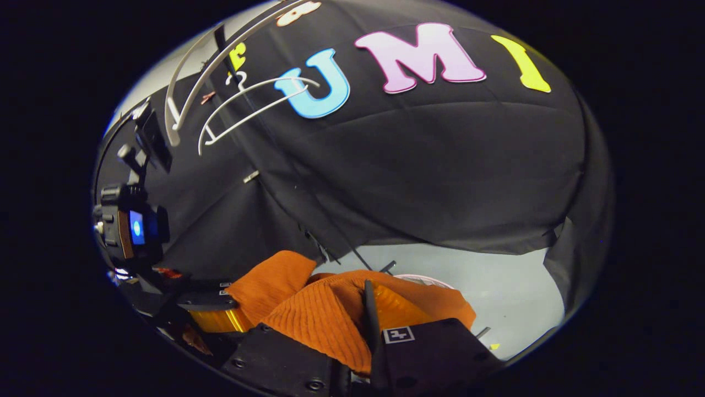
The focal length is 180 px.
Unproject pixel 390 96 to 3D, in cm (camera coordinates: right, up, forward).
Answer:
(11.9, 39.2, 46.3)

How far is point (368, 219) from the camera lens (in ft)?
3.30

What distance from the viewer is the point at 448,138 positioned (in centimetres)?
49.8

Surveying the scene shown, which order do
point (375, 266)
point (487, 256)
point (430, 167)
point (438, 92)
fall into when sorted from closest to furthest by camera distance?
1. point (438, 92)
2. point (430, 167)
3. point (487, 256)
4. point (375, 266)

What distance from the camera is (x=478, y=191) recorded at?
592mm

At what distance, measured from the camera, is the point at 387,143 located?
1.982 ft

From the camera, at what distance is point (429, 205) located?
2.475 feet

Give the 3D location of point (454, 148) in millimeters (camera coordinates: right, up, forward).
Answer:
(353, 217, 512)

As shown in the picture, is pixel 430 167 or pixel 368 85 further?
pixel 430 167

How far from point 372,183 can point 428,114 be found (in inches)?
16.30

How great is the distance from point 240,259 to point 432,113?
47.15 inches

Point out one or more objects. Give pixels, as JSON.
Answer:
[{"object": "bare white hanger", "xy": [248, 105]}]

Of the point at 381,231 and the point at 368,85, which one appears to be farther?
the point at 381,231

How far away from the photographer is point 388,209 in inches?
34.15

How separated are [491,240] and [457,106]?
819mm

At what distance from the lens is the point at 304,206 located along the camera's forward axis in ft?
3.46

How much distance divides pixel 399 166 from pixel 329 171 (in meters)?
0.33

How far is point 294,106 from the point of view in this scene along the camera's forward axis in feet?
1.93
